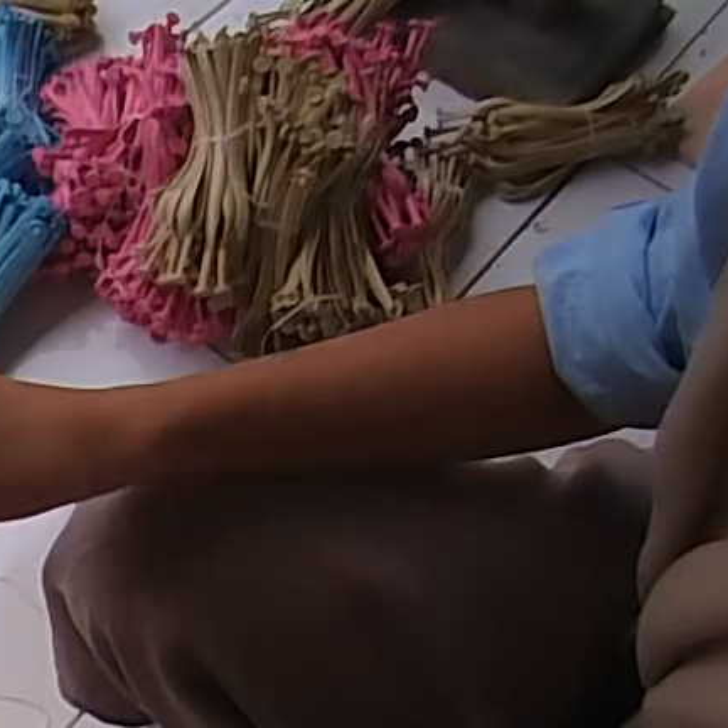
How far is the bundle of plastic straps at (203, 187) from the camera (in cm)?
77.5
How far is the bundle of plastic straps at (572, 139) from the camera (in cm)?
92.2
